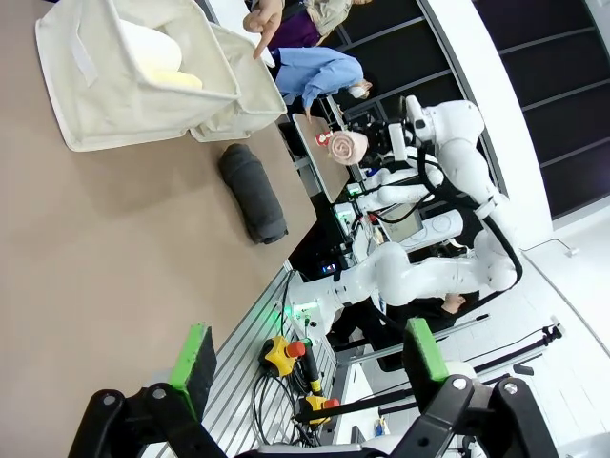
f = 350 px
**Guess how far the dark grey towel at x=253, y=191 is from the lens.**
The dark grey towel at x=253, y=191 sits 664 mm from the camera.

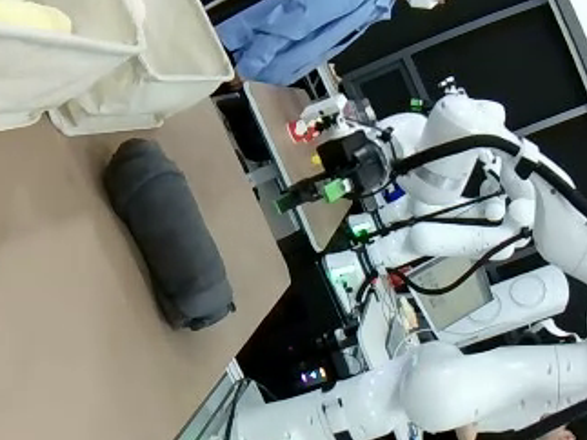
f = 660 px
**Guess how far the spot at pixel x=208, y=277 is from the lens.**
The spot at pixel x=208, y=277 sits 673 mm from the camera.

